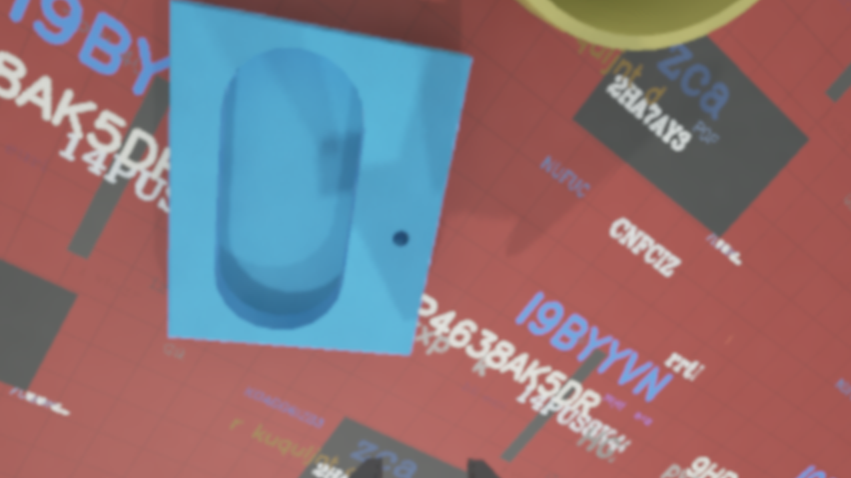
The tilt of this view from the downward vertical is 23 degrees.
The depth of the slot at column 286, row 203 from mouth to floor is 9mm.
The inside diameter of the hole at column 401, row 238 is 5mm.
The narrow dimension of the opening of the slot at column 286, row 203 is 35mm.
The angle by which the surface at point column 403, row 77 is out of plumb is 90 degrees.
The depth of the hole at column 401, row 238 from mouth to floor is 5mm.
